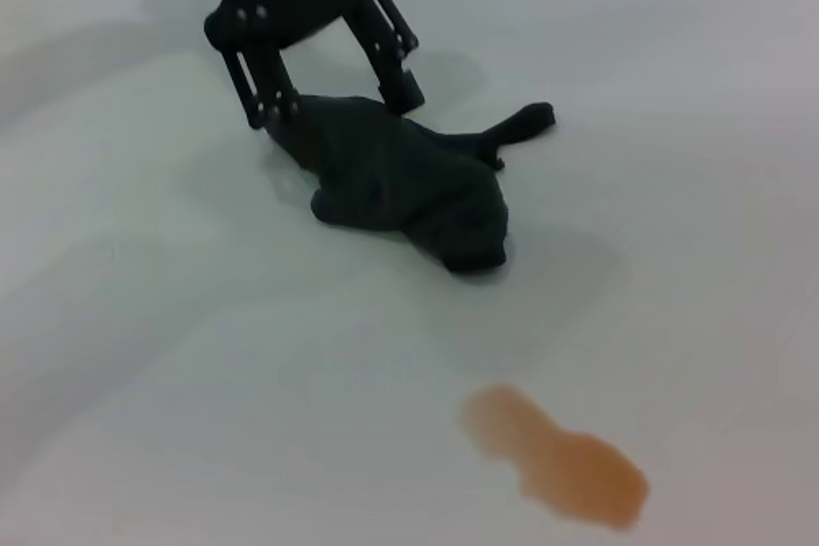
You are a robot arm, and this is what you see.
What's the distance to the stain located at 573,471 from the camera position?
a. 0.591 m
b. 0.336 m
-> b
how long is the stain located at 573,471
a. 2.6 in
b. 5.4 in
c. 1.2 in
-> a
